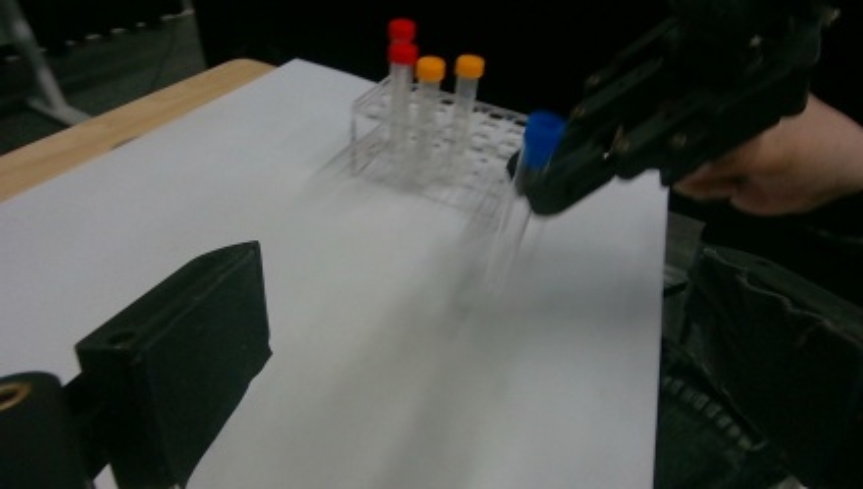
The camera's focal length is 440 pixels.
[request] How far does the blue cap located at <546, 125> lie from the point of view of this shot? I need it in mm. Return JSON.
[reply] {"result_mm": 197}
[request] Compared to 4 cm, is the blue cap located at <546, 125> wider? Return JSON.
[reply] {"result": false}
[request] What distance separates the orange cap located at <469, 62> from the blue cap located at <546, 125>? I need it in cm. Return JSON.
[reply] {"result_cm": 18.4}
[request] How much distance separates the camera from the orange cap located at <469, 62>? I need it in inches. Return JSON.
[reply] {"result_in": 13.9}
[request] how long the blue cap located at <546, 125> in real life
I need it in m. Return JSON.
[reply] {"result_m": 0.027}
